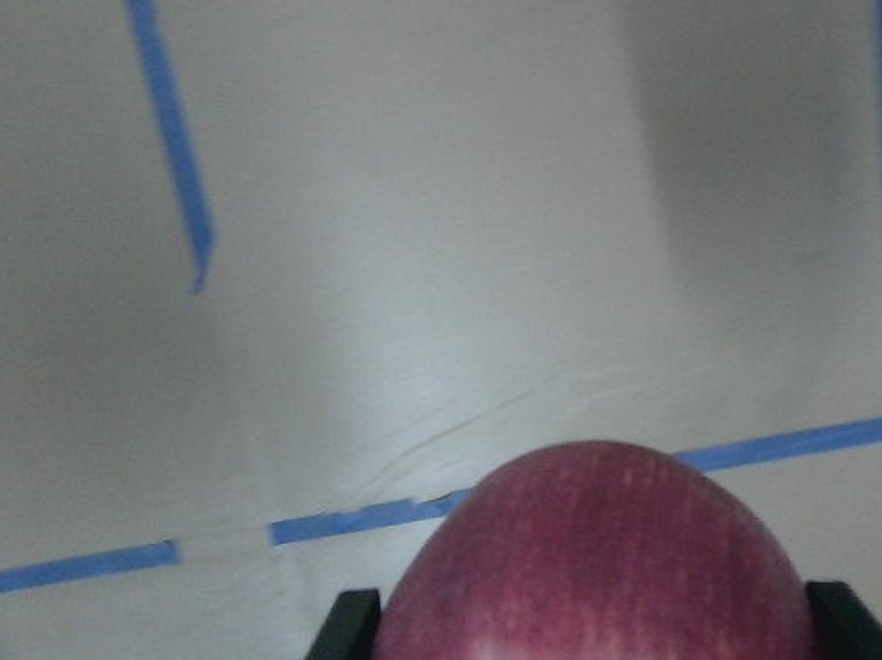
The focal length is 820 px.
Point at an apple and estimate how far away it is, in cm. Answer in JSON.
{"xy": [601, 599], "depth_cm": 13.0}
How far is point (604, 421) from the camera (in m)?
0.306
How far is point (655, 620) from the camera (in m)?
0.128
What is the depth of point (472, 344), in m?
0.300
